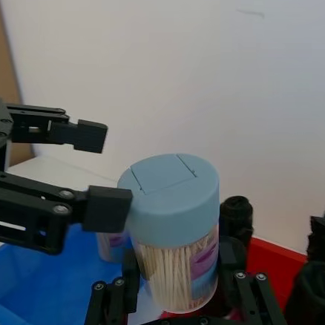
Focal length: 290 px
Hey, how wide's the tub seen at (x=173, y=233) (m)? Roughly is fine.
around 0.04 m
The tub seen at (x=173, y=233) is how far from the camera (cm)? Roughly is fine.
around 12 cm
